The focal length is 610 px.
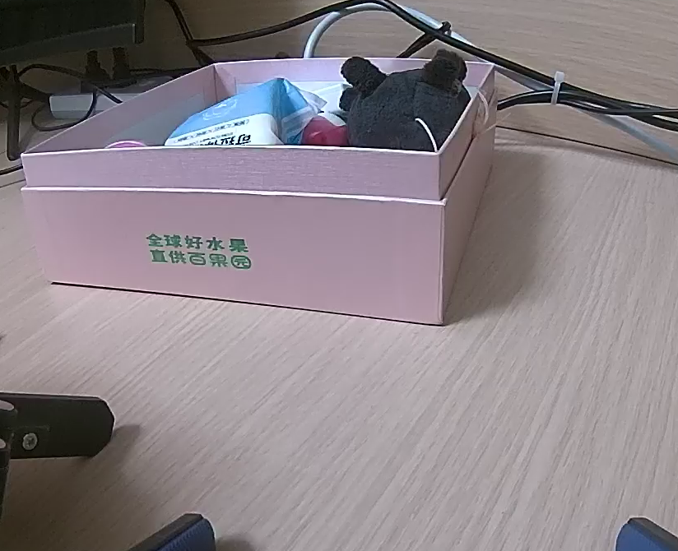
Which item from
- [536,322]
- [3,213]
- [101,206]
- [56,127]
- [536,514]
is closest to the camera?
[536,514]

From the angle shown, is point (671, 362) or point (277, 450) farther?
point (671, 362)

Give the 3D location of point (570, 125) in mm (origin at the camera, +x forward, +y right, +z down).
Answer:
(415, 162, -113)

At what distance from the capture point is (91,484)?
6.70 inches

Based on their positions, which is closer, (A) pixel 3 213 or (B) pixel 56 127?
(A) pixel 3 213

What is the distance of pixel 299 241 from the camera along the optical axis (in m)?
0.23

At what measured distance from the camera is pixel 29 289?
28.6 cm

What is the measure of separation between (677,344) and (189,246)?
0.642 ft

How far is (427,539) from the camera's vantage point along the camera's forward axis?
0.477 ft

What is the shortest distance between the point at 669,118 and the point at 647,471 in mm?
275

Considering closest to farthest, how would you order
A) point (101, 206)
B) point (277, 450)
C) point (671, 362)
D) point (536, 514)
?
point (536, 514) < point (277, 450) < point (671, 362) < point (101, 206)

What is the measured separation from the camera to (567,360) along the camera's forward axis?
204mm

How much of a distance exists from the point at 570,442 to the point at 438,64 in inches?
7.33

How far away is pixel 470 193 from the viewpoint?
10.98 inches

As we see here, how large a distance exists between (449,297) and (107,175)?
151mm

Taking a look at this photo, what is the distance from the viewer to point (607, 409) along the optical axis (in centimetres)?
18.1

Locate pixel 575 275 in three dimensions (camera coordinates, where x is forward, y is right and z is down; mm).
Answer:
(256, 102, -2)

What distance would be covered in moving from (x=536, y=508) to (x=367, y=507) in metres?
0.05

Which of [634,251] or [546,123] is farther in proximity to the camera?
[546,123]

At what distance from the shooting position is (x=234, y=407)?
197 mm

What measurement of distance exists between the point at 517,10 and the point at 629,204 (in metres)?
0.18

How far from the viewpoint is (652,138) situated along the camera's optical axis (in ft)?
1.21

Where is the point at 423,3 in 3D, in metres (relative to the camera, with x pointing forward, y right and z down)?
(0.444, 0.058, -0.214)
